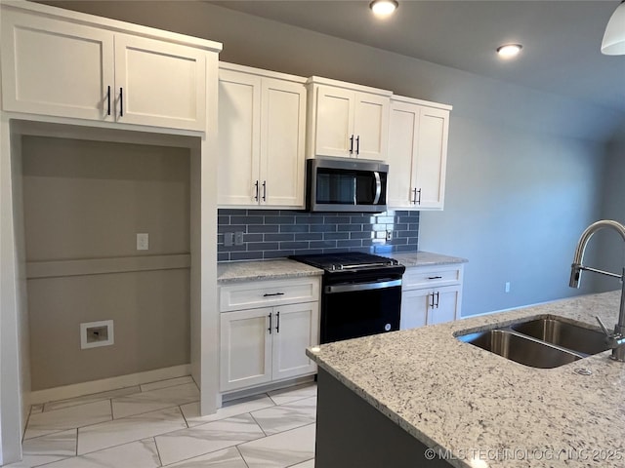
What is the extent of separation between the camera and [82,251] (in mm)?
2623

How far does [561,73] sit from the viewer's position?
4008 millimetres

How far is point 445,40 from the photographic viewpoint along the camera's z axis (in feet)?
10.7

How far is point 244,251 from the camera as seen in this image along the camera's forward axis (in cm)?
307

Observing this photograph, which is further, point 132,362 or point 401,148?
point 401,148

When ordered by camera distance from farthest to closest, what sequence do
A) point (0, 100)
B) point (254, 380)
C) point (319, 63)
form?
1. point (319, 63)
2. point (254, 380)
3. point (0, 100)

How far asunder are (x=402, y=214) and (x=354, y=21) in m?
1.79

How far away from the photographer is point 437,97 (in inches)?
156

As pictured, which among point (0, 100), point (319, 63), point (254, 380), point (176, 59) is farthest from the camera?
point (319, 63)

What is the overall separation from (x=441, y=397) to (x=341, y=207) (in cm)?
210

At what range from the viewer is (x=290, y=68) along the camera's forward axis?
313 cm

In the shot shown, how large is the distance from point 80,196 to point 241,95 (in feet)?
4.19

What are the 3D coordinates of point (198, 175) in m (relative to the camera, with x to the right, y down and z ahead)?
(-0.73, -0.37, 2.49)

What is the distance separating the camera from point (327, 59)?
3.29 metres

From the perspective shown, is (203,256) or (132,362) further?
(132,362)

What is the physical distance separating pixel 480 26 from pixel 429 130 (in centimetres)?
88

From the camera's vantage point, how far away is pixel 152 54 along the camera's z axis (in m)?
2.18

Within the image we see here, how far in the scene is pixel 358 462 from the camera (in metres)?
1.21

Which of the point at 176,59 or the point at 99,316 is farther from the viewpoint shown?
the point at 99,316

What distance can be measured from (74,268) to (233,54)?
6.22 ft

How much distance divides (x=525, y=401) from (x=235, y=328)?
189 centimetres

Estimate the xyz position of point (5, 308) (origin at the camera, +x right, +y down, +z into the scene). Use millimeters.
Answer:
(-1554, 378, 1956)

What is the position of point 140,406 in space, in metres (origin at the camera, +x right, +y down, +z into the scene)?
(-1.15, 1.15, 2.58)
